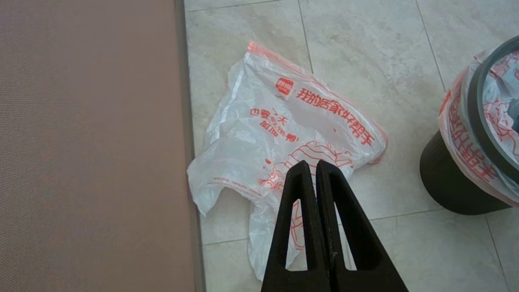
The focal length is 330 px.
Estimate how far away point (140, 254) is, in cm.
46.8
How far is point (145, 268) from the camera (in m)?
0.48
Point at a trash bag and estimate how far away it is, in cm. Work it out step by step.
Location: (282, 123)
Edge pixels: (203, 214), (327, 88)
Apparent size = √((327 - 203)² + (214 - 88)²) = 177 px
Real size ≈ 38.1 cm
Distance = focal length · real size / apparent size = 330 · 38.1 / 177 = 71.0 cm
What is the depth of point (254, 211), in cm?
67.6
